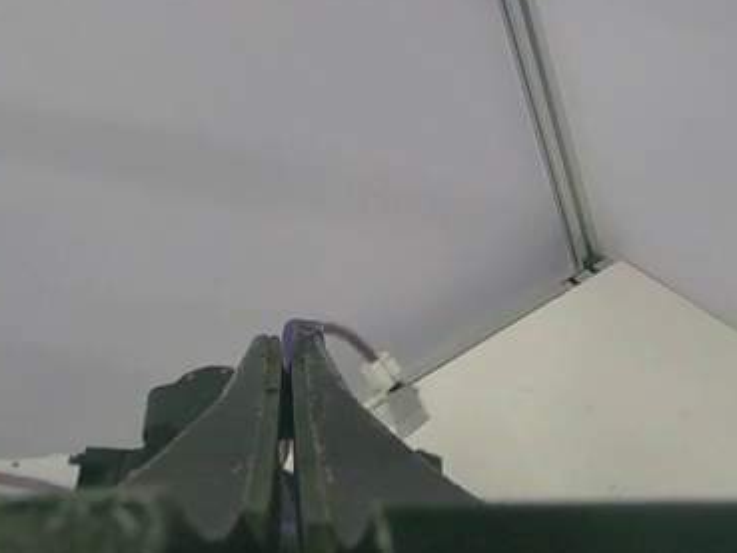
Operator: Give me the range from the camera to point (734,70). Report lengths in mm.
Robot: About 654 mm.
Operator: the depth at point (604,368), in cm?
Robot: Roughly 88.0 cm from the viewpoint.
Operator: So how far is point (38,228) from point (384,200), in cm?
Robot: Somewhere around 38.8 cm.
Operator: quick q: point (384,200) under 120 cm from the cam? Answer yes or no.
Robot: Yes
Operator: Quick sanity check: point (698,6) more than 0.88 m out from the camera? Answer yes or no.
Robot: No
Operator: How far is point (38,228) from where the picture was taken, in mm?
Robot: 772 mm, roughly.
